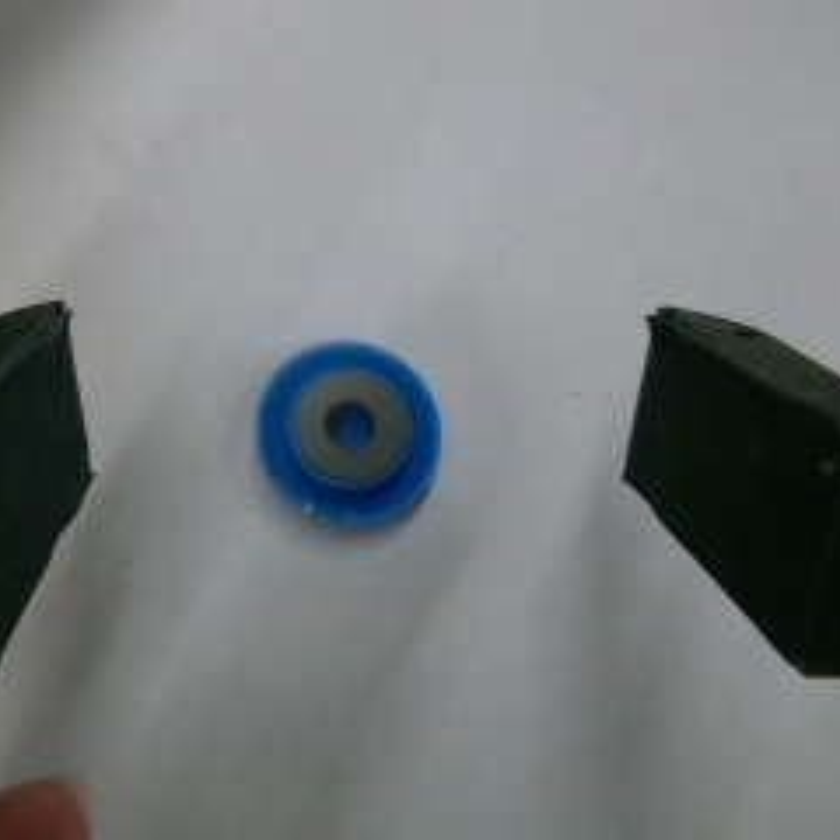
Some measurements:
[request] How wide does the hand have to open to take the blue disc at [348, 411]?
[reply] That'd be about 1.1 in.
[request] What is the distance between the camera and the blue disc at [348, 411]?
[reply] The depth is 4.8 in.
